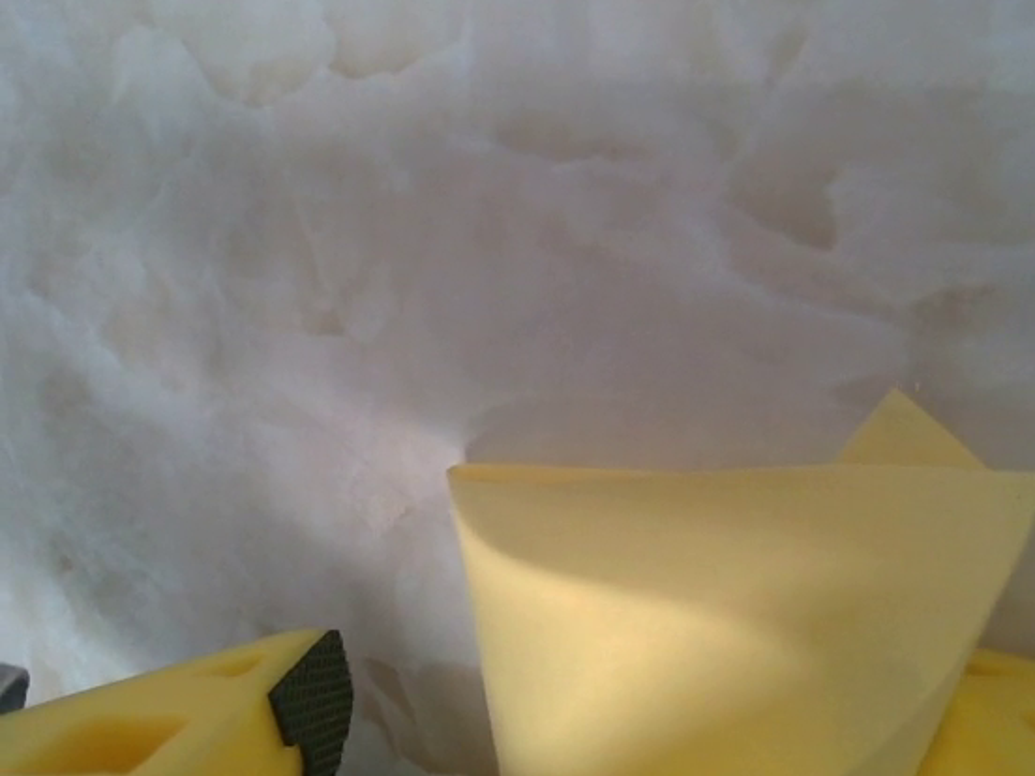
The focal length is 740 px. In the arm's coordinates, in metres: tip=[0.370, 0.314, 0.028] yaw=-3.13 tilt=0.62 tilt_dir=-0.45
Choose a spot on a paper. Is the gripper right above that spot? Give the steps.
Paper: at (750, 641)
Spot straight below the gripper: (665, 611)
Offset right in the image ≈ 0.018 m
Offset up in the image ≈ 0.008 m, after correcting for the viewing angle (in raw pixels, the point is below the landing spot)
Image right, in the arm's axes = (cos(yaw), sin(yaw)) = (cos(-3.13), sin(-3.13)) = (-1.000, -0.012)
Image up, in the arm's axes = (-sin(yaw), cos(yaw)) = (0.012, -1.000)
Move = offset right × image right + offset up × image up = 0.018 × (-1.000, -0.012) + 0.008 × (0.012, -1.000) = (-0.018, -0.008) m
Goal = tip + move = (0.370, 0.314) + (-0.018, -0.008) = (0.352, 0.306) m
Length of the move = √((-0.018)² + (-0.008)²) = 0.01970 m
Lined up (within 0.02 m)? 0.01970 < 0.02, so yes
